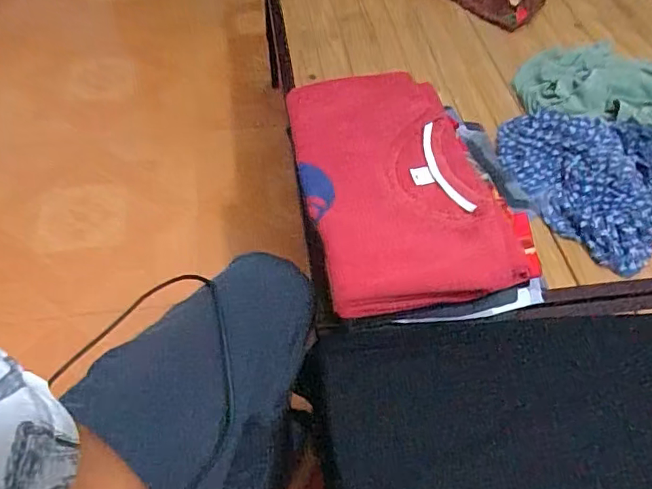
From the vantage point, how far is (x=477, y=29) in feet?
3.346

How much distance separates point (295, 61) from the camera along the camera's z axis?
3.558 feet

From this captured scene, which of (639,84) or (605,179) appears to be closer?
(605,179)

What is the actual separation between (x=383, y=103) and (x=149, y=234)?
27.91 inches

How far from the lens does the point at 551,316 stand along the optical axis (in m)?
0.605

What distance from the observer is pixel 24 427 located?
0.280m

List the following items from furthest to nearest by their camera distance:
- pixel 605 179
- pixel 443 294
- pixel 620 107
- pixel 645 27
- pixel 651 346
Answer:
1. pixel 645 27
2. pixel 620 107
3. pixel 605 179
4. pixel 651 346
5. pixel 443 294

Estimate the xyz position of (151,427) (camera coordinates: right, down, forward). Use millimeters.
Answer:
(-173, 181, 521)

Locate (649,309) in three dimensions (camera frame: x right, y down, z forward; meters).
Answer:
(0.379, 0.076, 0.612)

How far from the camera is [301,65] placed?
1.088 meters

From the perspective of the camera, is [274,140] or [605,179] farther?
[274,140]

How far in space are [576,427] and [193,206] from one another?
91.5 cm

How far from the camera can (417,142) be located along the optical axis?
0.667 meters

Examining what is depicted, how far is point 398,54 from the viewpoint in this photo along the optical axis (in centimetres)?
103.5

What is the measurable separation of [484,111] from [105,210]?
2.810 feet

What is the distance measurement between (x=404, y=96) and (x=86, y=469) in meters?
0.577

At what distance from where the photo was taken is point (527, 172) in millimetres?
735

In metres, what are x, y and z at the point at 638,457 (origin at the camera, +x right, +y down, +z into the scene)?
(0.343, 0.233, 0.573)

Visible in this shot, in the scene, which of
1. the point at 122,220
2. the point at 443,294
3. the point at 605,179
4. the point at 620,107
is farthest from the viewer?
the point at 122,220

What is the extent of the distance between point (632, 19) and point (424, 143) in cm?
64.6

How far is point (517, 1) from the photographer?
1020 millimetres

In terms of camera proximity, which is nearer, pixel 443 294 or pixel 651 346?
pixel 443 294

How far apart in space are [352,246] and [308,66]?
2.161ft
